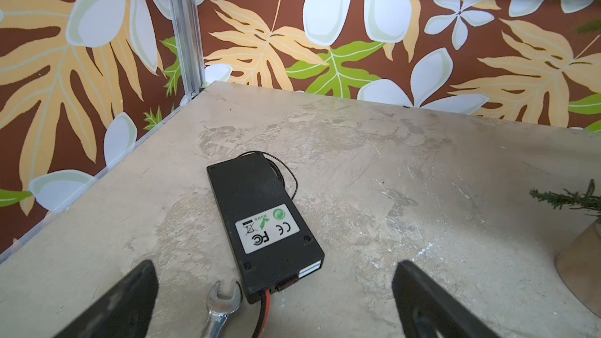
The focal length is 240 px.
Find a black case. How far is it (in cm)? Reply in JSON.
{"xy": [247, 186], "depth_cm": 25.3}
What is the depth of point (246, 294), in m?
0.180
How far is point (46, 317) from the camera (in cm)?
17.8
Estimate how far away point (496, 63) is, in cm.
41.5
